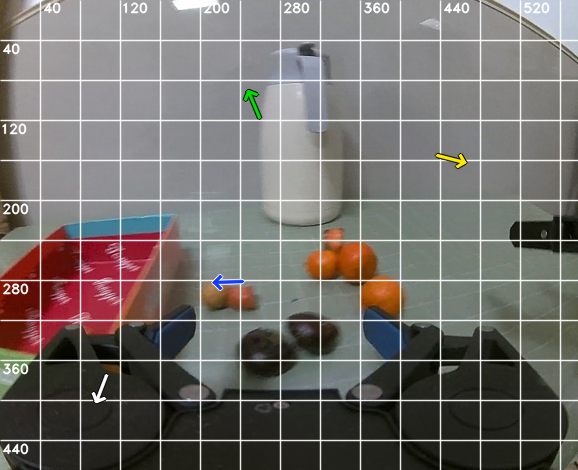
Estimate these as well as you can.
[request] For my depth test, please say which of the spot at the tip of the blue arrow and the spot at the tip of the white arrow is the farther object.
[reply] spot at the tip of the blue arrow
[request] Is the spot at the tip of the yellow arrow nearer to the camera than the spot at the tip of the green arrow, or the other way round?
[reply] spot at the tip of the green arrow
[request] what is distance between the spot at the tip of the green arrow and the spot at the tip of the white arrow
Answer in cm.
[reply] 54.4
